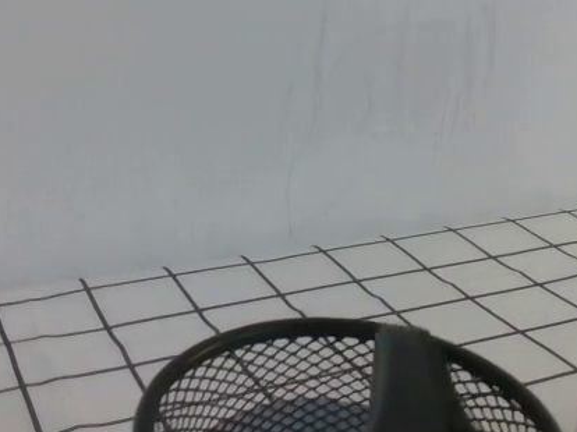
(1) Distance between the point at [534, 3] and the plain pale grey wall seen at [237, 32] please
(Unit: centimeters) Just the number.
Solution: 19.7
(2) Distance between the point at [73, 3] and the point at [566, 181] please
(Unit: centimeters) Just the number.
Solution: 36.1
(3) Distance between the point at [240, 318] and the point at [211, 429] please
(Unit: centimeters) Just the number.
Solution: 22.9
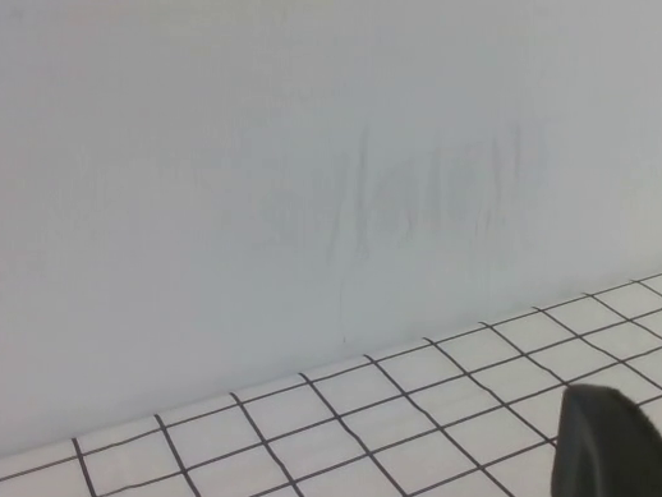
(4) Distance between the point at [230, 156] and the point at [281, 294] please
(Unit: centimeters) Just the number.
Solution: 9.9
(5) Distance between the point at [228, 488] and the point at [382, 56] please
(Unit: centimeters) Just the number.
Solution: 26.0
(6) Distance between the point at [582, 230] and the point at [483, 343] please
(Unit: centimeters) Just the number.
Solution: 12.0
